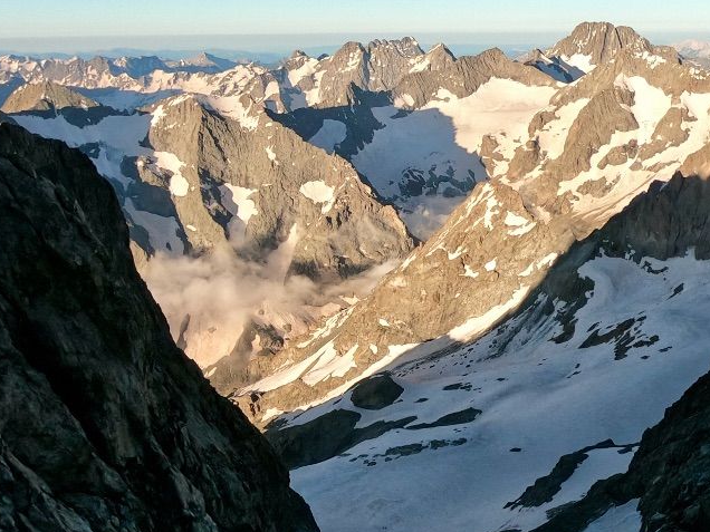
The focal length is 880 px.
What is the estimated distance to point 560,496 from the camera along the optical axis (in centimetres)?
6178

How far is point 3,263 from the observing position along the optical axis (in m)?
26.0

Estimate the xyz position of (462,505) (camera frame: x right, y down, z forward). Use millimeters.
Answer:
(9028, 20215, 72568)

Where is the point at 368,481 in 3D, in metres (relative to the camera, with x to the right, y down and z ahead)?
(1.29, 19.47, 79.00)

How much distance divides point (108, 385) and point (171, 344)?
973 cm

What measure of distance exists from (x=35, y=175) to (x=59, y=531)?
39.8ft

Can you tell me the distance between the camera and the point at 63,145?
138 ft

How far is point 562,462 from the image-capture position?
224ft

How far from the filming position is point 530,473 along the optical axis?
77074mm

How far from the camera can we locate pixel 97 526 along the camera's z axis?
79.4ft

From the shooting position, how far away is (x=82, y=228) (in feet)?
96.8

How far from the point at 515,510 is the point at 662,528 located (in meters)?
39.3

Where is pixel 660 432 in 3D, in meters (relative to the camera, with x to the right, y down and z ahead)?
(17.50, 9.53, 48.43)

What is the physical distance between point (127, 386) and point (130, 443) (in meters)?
1.86

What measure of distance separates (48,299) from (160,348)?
960 cm

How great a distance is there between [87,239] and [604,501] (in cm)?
3062

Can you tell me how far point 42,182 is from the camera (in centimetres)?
2877

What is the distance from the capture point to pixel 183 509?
2938cm
